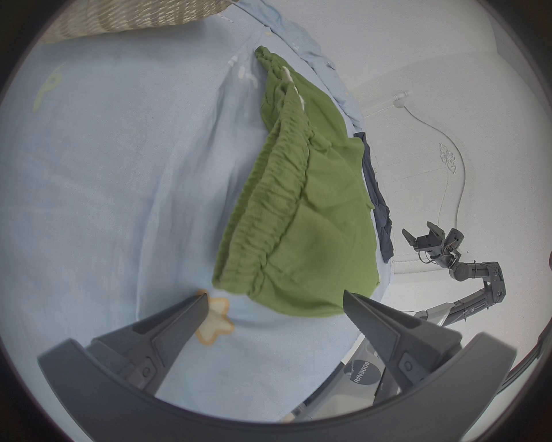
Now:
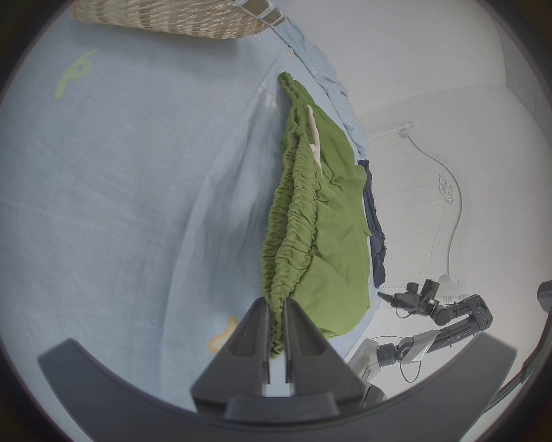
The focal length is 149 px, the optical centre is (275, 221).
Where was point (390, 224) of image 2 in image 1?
[394, 197]
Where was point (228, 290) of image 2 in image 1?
[208, 267]
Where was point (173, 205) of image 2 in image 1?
[139, 180]
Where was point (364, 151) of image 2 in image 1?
[359, 124]
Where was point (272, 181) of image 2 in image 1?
[252, 149]
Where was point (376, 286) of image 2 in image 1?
[384, 260]
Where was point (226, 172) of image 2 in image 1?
[196, 142]
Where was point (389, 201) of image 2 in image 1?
[391, 173]
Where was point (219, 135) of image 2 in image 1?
[187, 109]
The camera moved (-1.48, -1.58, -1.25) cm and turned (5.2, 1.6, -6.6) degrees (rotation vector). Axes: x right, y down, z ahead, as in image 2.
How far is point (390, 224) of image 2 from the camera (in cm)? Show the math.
In image 1: (394, 197)
Lens distortion: too large to triangulate
Depth by eye ~ 87.9 cm
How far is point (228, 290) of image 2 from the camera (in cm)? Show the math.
In image 1: (208, 267)
Lens distortion: too large to triangulate
Depth by eye ~ 9.2 cm
